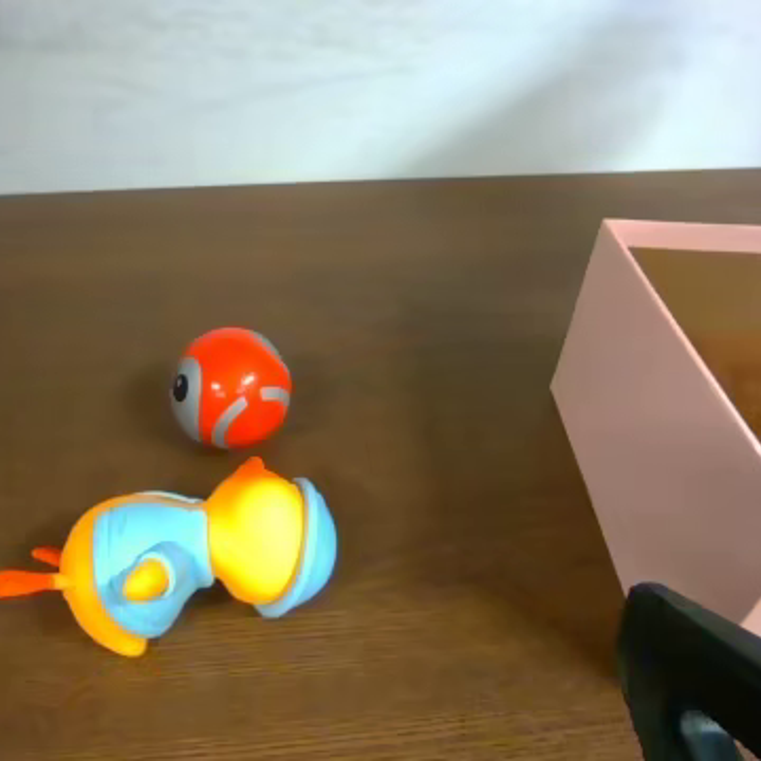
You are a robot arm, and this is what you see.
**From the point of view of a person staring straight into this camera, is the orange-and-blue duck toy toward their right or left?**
right

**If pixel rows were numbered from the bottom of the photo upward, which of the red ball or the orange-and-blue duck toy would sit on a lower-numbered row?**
the orange-and-blue duck toy

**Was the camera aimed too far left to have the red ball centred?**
no

